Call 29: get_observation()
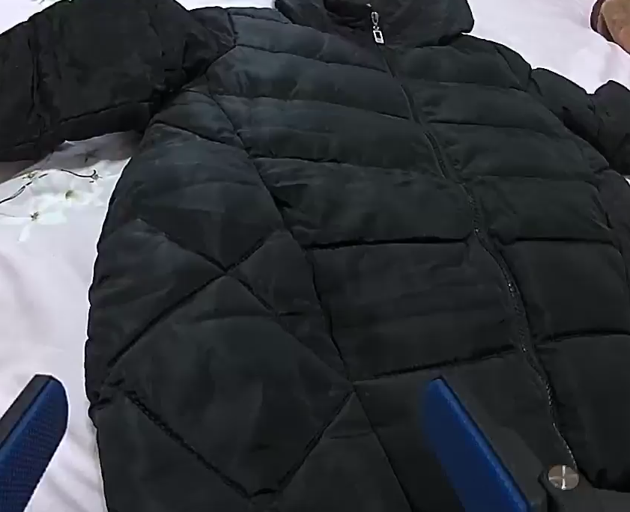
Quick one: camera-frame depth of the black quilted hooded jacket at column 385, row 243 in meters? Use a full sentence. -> Measured from the camera, the black quilted hooded jacket at column 385, row 243 is 0.286 metres away.
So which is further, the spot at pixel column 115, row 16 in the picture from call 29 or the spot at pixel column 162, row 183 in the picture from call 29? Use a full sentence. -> Comparing the spot at pixel column 115, row 16 in the picture from call 29 with the spot at pixel column 162, row 183 in the picture from call 29, the object at greater depth is the spot at pixel column 115, row 16 in the picture from call 29.
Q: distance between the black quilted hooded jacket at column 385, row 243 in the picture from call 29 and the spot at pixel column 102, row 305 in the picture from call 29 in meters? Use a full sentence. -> The distance of the black quilted hooded jacket at column 385, row 243 in the picture from call 29 from the spot at pixel column 102, row 305 in the picture from call 29 is about 0.170 metres.
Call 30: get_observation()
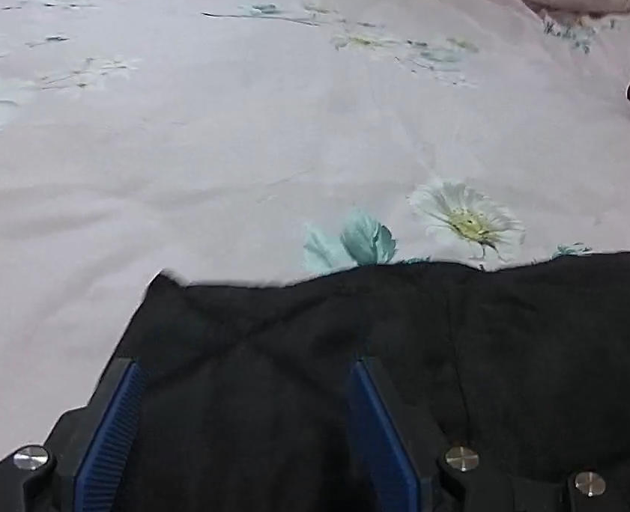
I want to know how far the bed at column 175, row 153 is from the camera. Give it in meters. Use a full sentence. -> Looking through the camera, the bed at column 175, row 153 is about 0.361 metres away.
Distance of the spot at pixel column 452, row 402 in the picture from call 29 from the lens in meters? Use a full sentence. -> In camera coordinates, the spot at pixel column 452, row 402 in the picture from call 29 has a depth of 0.102 metres.
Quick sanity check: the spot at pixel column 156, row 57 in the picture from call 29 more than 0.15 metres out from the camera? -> Yes
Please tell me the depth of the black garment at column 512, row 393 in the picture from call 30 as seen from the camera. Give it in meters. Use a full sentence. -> Measured from the camera, the black garment at column 512, row 393 in the picture from call 30 is 0.144 metres away.
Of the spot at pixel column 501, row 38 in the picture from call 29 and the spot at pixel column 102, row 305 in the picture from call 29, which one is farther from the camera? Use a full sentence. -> Between the spot at pixel column 102, row 305 in the picture from call 29 and the spot at pixel column 501, row 38 in the picture from call 29, the greater distance from the camera belongs to the spot at pixel column 501, row 38 in the picture from call 29.
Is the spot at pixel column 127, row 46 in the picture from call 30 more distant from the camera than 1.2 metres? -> No
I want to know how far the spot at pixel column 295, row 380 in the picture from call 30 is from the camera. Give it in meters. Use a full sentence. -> From where the picture was taken, the spot at pixel column 295, row 380 in the picture from call 30 is about 0.149 metres away.
